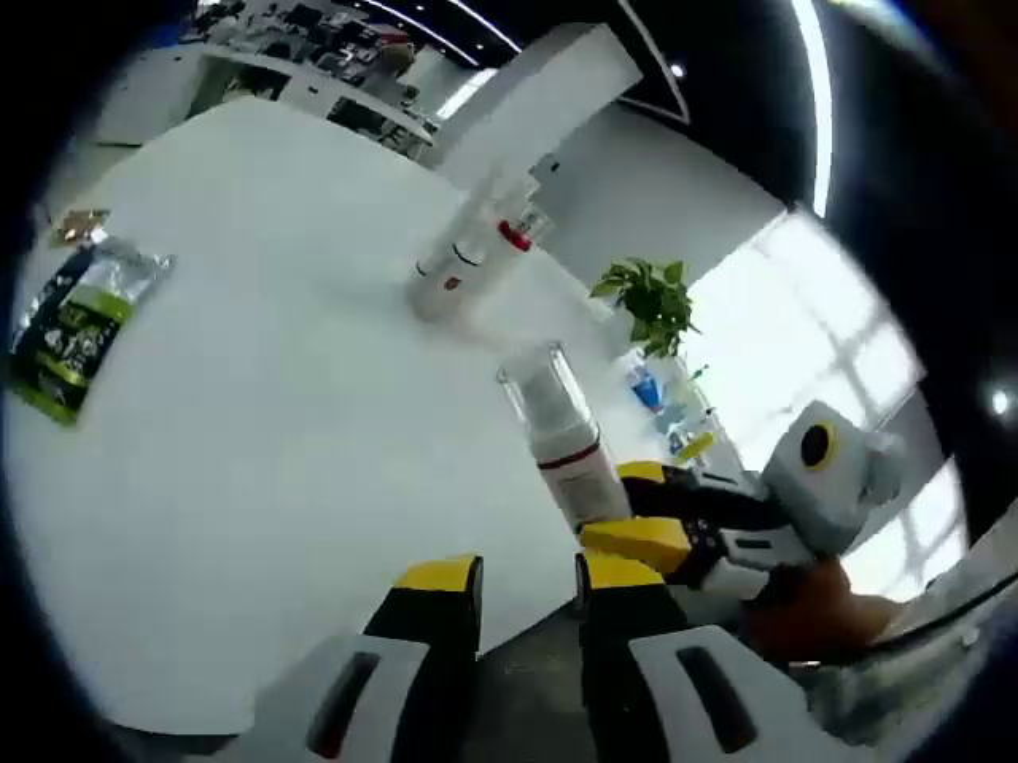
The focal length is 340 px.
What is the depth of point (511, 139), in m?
2.081
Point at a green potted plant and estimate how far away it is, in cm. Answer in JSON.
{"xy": [652, 293], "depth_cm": 99.6}
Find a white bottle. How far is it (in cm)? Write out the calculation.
Pixel: (563, 433)
Endpoints: (533, 454), (597, 425)
Apparent size = √((597 - 533)² + (454 - 425)²) = 70 px
Physical size ≈ 2.7 cm
Depth = focal length × physical size / apparent size = 340 × 2.7 / 70 = 13.1 cm
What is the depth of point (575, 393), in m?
0.126
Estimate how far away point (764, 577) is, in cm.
11.1
